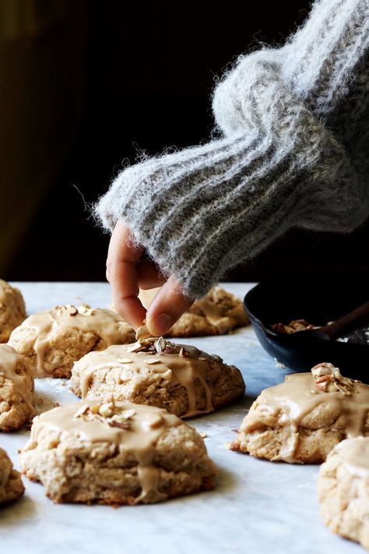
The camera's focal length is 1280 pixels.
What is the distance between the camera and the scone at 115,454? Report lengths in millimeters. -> 603 mm
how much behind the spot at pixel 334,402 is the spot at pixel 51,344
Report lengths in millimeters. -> 112 mm
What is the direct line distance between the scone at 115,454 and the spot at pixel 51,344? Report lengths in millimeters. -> 172 mm
